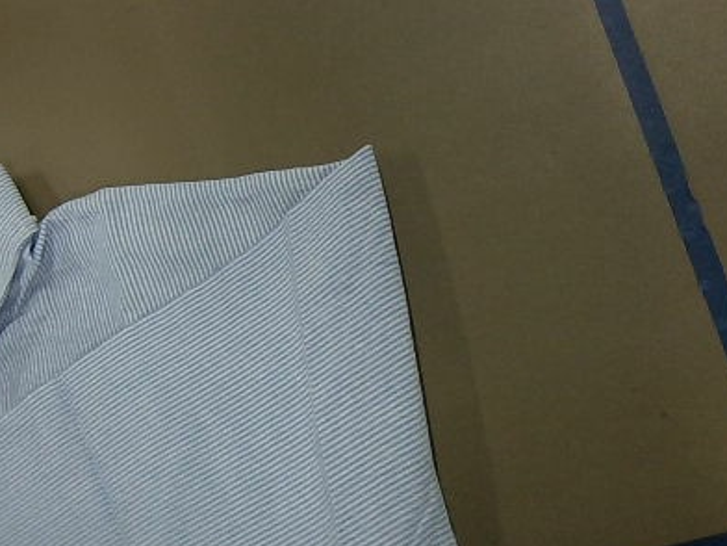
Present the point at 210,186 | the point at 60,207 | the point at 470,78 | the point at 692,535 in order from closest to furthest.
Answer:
the point at 692,535
the point at 470,78
the point at 210,186
the point at 60,207

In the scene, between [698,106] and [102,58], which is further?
[102,58]

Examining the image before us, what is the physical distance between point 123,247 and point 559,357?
213 mm

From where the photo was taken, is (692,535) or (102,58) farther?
(102,58)

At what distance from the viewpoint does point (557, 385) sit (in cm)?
34.6

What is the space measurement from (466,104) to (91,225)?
19.3 cm

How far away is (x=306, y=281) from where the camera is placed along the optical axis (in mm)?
380

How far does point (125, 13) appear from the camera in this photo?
443 millimetres

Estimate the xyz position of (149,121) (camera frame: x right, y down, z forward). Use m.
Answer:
(-0.108, -0.076, 0.430)

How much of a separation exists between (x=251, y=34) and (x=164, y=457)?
0.206 metres

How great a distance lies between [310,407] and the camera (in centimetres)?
37.2

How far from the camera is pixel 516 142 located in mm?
365

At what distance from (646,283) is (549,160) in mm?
64

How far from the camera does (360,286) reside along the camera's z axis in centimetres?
36.6

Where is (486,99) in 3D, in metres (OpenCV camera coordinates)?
(0.053, -0.074, 0.372)

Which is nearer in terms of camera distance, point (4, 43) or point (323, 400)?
point (323, 400)

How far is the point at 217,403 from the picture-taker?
391 mm

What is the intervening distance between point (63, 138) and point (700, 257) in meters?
0.314

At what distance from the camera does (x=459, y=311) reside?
14.32 inches

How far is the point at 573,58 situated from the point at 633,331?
0.380 ft

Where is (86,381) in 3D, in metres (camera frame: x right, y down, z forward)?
(-0.136, 0.053, 0.415)

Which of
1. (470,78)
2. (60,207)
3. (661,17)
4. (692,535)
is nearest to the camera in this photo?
(692,535)

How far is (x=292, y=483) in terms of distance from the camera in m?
0.373
